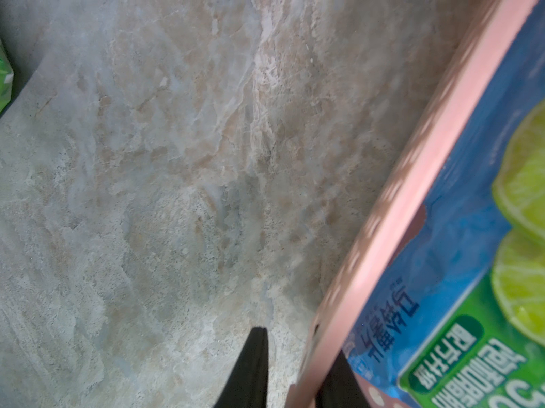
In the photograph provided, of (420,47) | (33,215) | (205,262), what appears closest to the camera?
(420,47)

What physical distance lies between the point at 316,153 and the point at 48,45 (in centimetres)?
24.6

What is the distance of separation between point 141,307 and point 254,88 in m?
0.182

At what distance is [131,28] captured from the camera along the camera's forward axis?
189 millimetres

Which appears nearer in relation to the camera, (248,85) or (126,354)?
(248,85)

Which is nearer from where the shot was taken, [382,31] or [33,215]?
[382,31]

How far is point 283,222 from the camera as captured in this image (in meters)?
0.158

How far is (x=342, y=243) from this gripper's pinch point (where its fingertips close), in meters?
0.071

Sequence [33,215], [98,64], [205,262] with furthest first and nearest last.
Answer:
[33,215]
[98,64]
[205,262]

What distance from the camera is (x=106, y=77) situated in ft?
0.645

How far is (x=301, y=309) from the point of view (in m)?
0.156

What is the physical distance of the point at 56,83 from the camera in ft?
0.693

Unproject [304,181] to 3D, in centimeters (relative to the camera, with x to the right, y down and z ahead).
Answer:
(2.2, -1.4, 15.3)

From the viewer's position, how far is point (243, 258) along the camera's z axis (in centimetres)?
16.7

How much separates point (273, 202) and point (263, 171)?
2.1cm

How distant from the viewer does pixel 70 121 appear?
0.684ft

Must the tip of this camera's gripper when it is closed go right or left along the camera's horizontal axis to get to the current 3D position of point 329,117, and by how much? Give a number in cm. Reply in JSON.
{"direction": "right", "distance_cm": 3.0}

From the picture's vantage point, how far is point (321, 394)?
6.5cm

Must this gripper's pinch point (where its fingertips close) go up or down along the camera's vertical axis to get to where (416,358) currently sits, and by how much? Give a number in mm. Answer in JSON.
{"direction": "down", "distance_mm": 18}

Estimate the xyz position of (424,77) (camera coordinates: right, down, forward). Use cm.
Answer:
(9.1, -7.1, 13.1)

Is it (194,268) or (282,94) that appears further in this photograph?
(194,268)

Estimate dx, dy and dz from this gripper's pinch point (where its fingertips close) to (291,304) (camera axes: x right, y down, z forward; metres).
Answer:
(0.006, 0.013, 0.063)

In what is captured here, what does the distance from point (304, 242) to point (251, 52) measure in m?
0.128

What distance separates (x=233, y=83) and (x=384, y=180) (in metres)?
0.120

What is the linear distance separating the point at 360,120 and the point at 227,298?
14.8 centimetres

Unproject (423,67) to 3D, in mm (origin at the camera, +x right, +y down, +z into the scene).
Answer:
(90, -76, 131)

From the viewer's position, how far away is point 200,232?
17.6 cm
